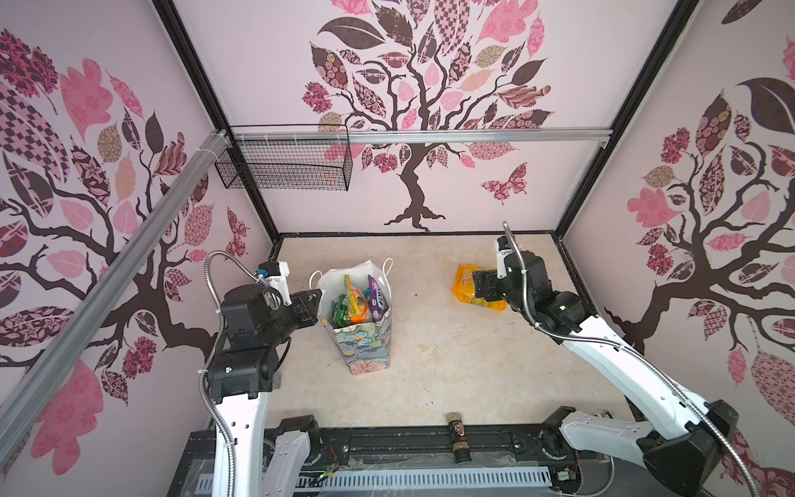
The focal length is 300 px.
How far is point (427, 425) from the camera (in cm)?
79.5
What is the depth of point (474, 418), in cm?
80.2
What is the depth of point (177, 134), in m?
0.74
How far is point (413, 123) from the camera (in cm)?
93.1
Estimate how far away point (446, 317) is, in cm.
99.9
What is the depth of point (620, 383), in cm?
45.9
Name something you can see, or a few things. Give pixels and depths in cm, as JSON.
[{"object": "black wire basket", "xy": [265, 155], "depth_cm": 95.6}, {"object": "small brown black bottle", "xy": [456, 425], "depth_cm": 75.7}]
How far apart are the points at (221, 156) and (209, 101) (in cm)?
14.5
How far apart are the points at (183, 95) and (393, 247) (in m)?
0.77
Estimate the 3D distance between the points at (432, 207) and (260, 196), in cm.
64.1
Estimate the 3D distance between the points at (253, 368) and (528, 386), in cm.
74.3
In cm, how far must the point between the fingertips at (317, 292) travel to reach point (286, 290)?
11.0
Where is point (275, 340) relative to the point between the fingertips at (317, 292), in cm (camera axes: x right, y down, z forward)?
-2.8, 6.9, -15.7
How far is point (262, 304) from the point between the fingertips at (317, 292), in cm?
19.5
